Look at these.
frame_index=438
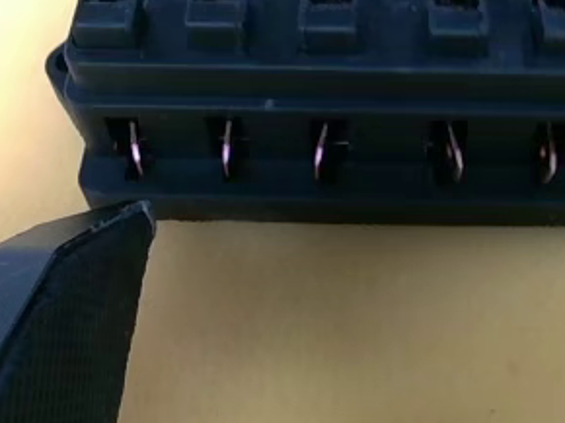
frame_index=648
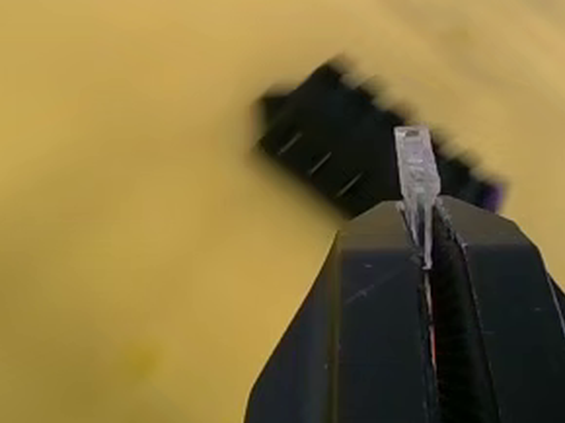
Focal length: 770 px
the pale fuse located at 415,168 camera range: 98 millimeters.
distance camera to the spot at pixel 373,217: 89 millimeters.
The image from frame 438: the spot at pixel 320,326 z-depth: 115 millimeters.
